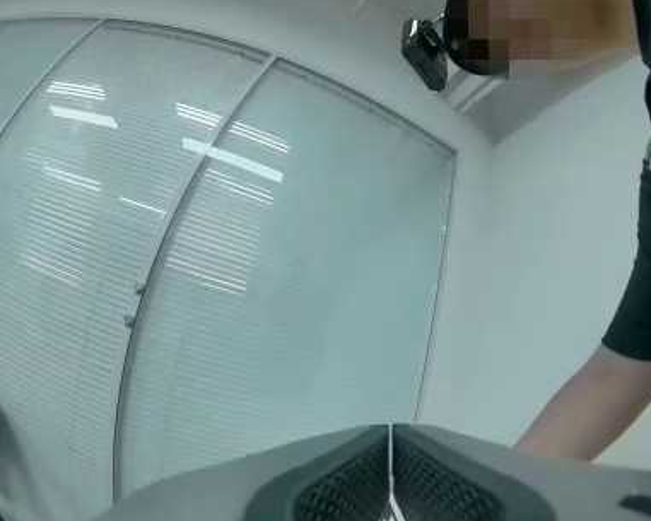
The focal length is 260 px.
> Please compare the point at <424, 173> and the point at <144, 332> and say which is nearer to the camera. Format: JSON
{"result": "point at <144, 332>"}
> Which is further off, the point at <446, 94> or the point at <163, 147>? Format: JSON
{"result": "point at <446, 94>"}
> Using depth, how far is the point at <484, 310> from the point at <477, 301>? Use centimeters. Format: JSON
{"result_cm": 5.5}
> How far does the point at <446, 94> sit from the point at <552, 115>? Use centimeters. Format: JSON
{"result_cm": 65.9}
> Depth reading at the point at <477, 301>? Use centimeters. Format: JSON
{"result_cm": 110.7}
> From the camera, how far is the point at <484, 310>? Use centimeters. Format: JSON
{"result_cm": 108.1}
